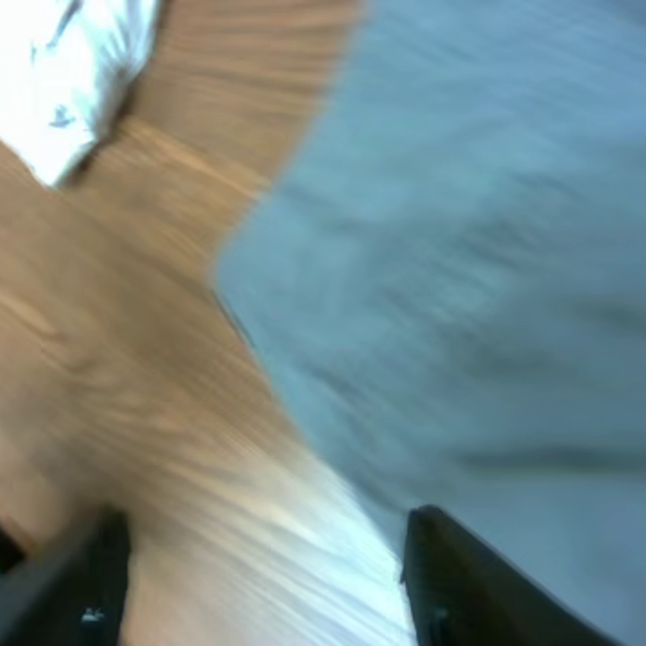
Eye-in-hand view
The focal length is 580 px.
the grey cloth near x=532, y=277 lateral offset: right 11.4 cm
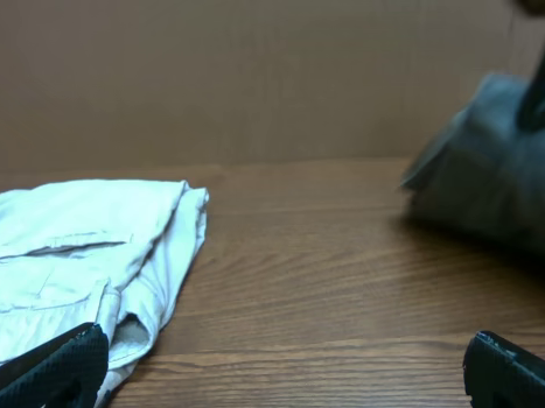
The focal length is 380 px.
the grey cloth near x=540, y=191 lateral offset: right 20.4 cm
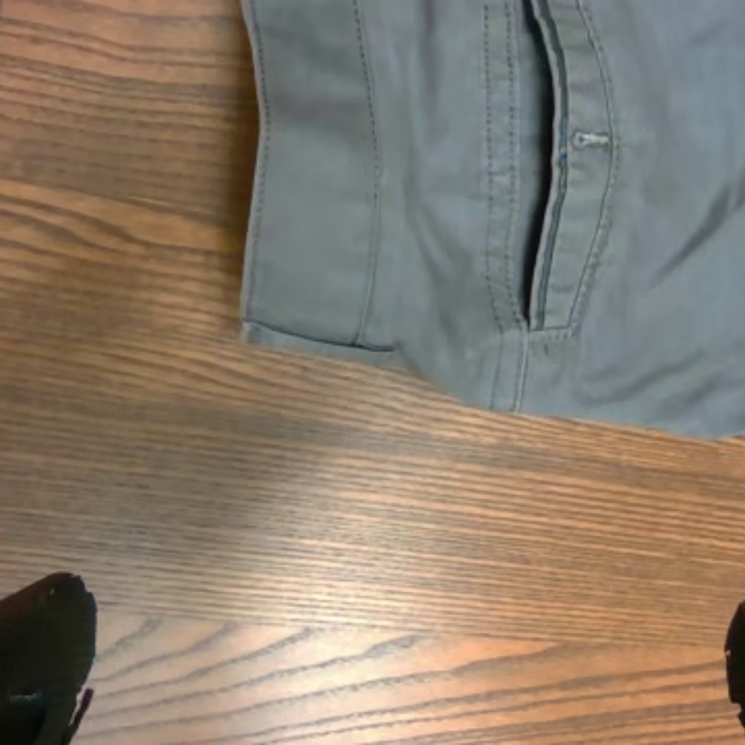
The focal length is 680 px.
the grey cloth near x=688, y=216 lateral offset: right 11.3 cm
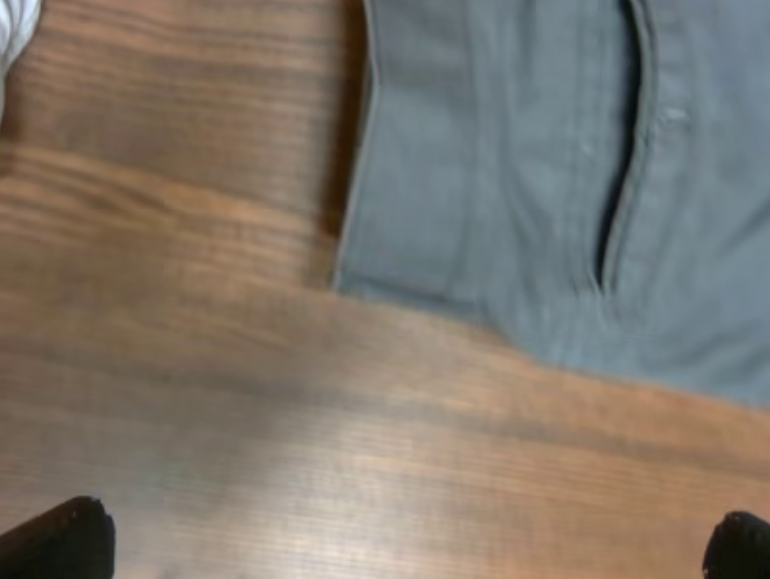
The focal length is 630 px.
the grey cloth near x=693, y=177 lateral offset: right 11.9 cm
